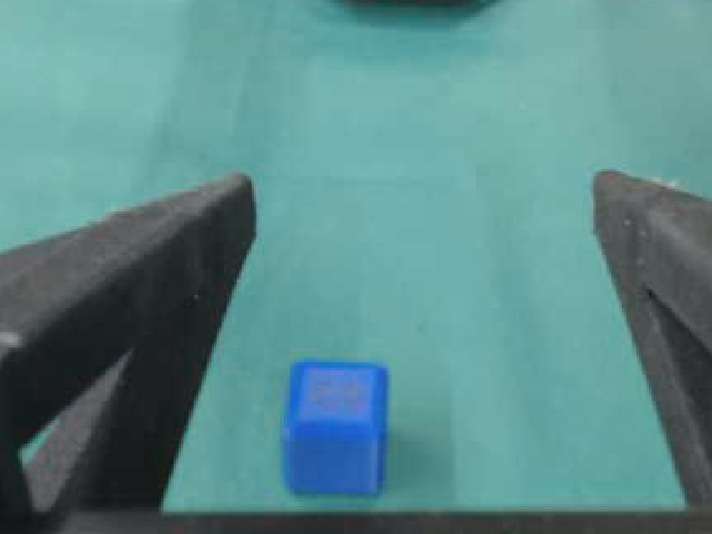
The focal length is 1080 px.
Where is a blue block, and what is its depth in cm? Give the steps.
Pixel: (334, 446)
Edge pixels: (332, 492), (337, 362)
Size in the image = sqrt((337 - 332)^2 + (492 - 362)^2) = 130 px
Actual size ≈ 5.3 cm
Distance from the camera = focal length * actual size / size in the image = 1080 * 5.3 / 130 = 44.0 cm
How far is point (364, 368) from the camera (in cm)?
42.7
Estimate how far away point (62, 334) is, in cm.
9.8
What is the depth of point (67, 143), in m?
0.59
